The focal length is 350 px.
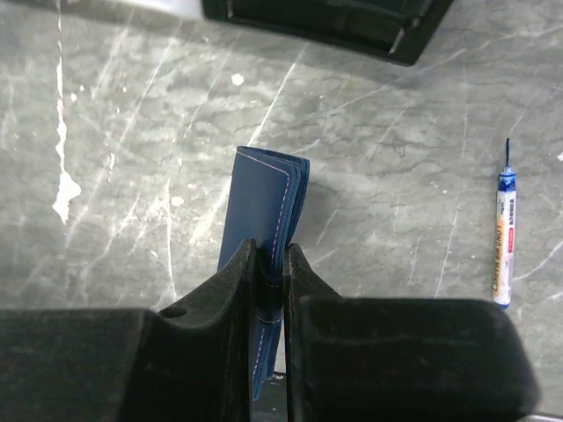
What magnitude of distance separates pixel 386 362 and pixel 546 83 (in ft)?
0.862

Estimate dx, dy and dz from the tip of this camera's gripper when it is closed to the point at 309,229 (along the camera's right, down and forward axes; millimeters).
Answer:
(18, -2, 102)

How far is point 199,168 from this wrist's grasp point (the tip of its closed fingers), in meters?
0.118

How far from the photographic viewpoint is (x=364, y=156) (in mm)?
236

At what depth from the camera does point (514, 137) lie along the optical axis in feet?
0.751

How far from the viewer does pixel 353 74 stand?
0.221m

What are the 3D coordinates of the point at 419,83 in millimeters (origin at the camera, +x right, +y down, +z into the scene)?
(84, -80, 221)

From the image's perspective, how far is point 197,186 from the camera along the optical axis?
0.245m

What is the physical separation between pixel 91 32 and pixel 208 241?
0.157 metres

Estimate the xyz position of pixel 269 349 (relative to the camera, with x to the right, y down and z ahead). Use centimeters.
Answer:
(-0.8, 5.9, 14.5)

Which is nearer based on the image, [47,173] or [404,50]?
[404,50]

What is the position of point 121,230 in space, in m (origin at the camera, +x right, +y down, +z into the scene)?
(-0.124, 0.017, 0.257)

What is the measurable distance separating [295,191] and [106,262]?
0.200 m

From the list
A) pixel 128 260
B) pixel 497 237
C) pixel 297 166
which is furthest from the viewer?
pixel 128 260

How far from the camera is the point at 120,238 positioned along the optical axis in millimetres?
259

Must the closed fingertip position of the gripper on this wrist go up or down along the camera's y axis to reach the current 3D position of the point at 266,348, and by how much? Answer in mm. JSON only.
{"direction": "down", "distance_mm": 41}

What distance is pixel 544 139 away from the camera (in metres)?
0.229

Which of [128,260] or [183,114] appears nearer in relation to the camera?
[183,114]

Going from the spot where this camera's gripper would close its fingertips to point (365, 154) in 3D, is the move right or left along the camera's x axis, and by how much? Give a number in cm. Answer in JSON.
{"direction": "right", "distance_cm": 5.6}

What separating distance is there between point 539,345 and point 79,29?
40.7 centimetres

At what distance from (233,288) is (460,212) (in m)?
0.205

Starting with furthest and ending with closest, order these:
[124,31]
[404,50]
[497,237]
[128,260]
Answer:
[128,260], [497,237], [124,31], [404,50]

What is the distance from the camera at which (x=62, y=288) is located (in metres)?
0.273

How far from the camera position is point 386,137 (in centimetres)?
23.1

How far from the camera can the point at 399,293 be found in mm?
264

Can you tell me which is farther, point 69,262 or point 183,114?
point 69,262

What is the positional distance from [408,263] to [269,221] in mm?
156
